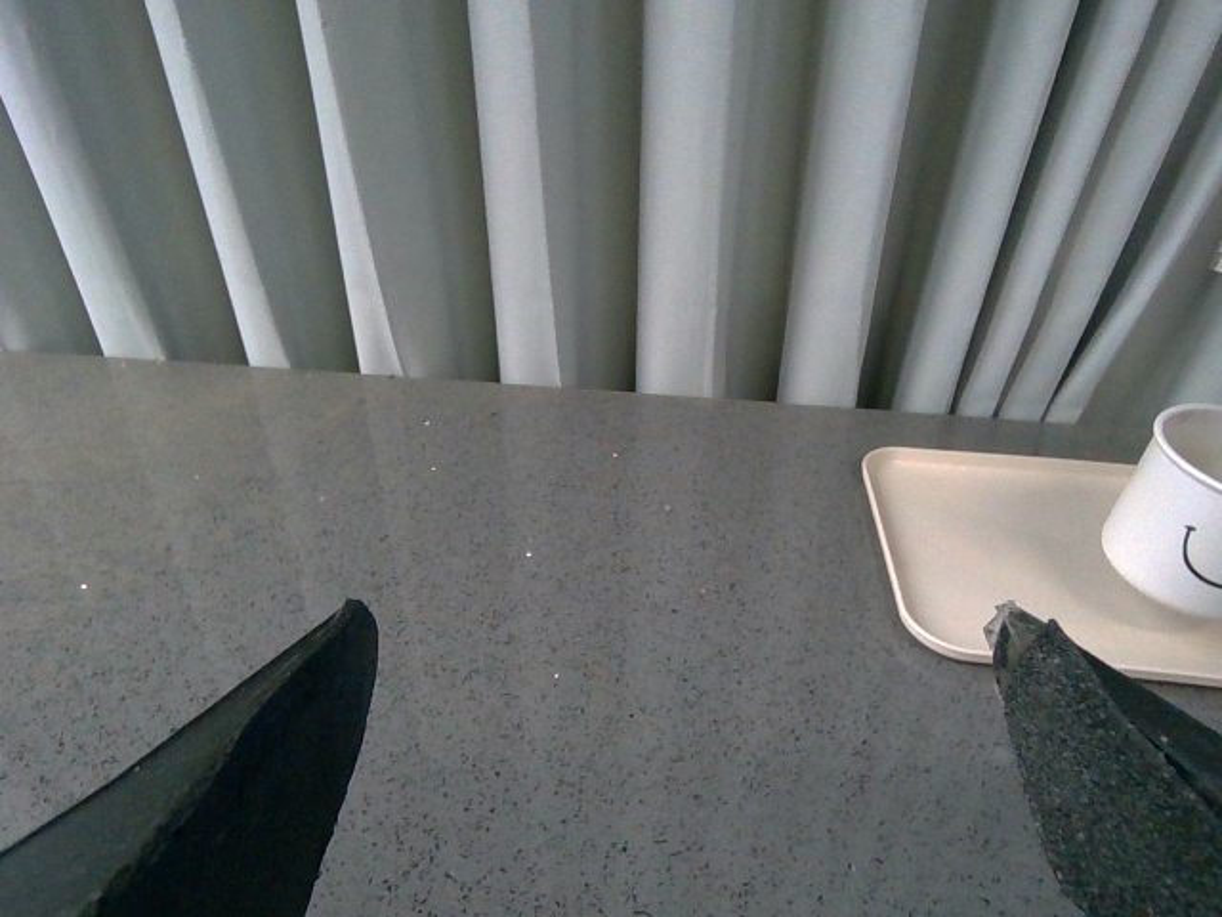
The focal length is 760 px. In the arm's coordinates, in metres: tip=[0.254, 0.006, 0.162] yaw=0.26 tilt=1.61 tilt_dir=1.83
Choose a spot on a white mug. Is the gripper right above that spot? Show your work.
White mug: pixel (1165, 524)
Going straight down, the gripper lands: below the image
Gap right in the image ≈ 0.280 m
Gap up in the image ≈ 0.246 m
Image right, in the arm's axes = (cos(yaw), sin(yaw)) = (cos(0.26), sin(0.26)) = (0.966, 0.257)
Image up, in the arm's axes = (-sin(yaw), cos(yaw)) = (-0.257, 0.966)
Move = gap right * image right + gap up * image up = 0.280 * (0.966, 0.257) + 0.246 * (-0.257, 0.966) = (0.207, 0.310) m
Goal = tip + move = (0.254, 0.006) + (0.207, 0.310) = (0.461, 0.316) m
Distance to move = sqrt(0.207^2 + 0.310^2) = 0.373 m
Lined up (within 0.02 m)? 0.373 >= 0.02, so no
